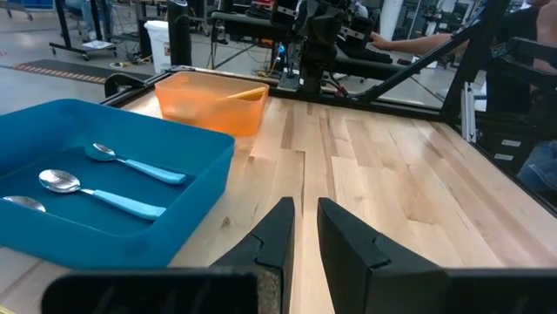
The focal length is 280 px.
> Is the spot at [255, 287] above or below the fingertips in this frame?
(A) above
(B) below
B
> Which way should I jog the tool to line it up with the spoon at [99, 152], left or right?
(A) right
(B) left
B
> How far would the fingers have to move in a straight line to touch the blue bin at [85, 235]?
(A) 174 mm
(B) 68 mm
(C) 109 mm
A
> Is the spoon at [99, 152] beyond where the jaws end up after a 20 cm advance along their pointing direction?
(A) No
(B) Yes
B
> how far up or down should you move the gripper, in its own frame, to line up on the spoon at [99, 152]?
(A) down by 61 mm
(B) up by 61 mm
A
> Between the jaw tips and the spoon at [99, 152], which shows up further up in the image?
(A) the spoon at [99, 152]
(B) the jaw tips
A
